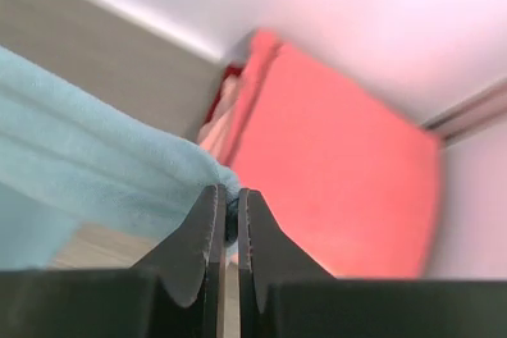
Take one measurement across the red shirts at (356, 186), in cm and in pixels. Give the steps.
Actual span ≈ 25.8 cm
Edge pixels: (233, 103), (432, 238)
Span in the image = √((432 − 233)² + (238 − 103)²) = 240 px
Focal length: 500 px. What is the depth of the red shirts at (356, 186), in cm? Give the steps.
Depth = focal length × actual span / span in the image = 500 × 25.8 / 240 = 53.8 cm
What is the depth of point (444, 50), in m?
0.534
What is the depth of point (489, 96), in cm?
55.5
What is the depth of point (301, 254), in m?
0.093
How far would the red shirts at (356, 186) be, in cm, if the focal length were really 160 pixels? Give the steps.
Depth = focal length × actual span / span in the image = 160 × 25.8 / 240 = 17.2 cm
